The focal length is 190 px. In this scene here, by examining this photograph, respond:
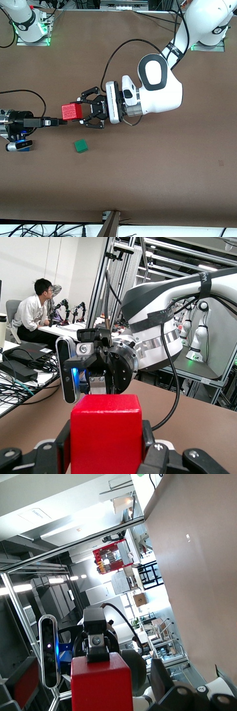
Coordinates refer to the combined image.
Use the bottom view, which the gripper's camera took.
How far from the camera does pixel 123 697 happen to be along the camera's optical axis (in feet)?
0.434

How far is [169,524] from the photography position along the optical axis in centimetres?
98.7

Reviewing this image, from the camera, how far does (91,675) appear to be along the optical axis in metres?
0.130

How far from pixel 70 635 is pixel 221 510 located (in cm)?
51.8

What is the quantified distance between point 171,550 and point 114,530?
55.5cm

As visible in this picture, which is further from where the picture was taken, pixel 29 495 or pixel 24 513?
pixel 24 513

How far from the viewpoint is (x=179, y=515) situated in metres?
0.820

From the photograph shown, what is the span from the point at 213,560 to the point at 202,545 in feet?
0.249

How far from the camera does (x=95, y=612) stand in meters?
0.210

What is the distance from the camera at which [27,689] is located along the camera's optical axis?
12.7cm

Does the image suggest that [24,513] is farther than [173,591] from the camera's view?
Yes

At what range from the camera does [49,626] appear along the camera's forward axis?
0.878 feet

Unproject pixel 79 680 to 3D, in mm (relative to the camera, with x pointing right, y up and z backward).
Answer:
(-27, -60, -129)

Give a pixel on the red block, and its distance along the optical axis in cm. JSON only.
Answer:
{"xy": [100, 684], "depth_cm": 13.1}

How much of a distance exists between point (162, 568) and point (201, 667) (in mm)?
745

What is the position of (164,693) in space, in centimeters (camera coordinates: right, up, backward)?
(2.8, -6.1, -11.5)

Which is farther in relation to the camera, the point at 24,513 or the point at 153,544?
the point at 24,513

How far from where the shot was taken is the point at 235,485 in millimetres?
455
